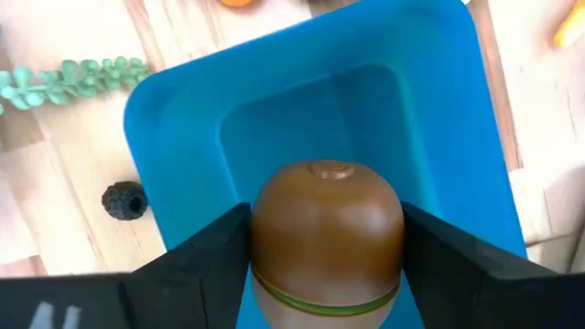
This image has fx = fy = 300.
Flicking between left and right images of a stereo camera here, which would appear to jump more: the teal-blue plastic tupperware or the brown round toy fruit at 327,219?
the brown round toy fruit
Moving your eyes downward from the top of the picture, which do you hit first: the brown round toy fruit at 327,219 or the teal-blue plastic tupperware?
the teal-blue plastic tupperware
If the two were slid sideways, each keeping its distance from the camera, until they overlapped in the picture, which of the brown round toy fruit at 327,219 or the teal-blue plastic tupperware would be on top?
the brown round toy fruit
